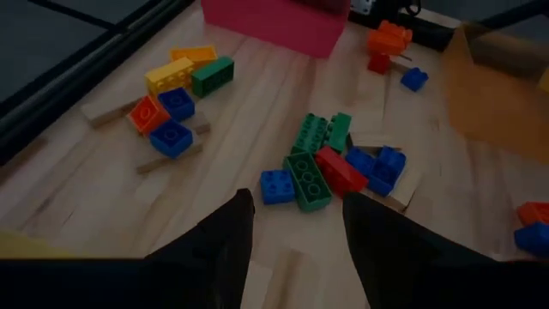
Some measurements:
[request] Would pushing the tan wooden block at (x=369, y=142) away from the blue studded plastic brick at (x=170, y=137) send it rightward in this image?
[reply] yes
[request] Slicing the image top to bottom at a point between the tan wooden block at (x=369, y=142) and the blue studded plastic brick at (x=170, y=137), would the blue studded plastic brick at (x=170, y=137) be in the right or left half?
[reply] left
